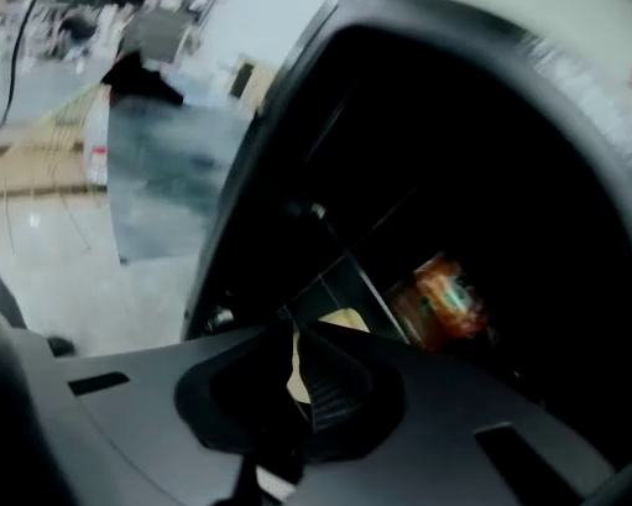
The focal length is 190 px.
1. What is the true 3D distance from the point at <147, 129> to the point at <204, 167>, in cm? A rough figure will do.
Approximately 24 centimetres.
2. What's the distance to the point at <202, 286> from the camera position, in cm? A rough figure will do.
About 23 centimetres from the camera.
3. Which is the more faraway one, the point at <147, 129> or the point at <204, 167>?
It would be the point at <204, 167>.
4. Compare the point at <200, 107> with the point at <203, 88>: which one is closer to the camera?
The point at <200, 107> is closer.
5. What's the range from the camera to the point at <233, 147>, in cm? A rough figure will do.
It's 56 centimetres away.
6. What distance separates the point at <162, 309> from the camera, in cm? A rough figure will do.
67 centimetres.
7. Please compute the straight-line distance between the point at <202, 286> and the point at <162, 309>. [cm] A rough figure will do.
I'd say 72 centimetres.
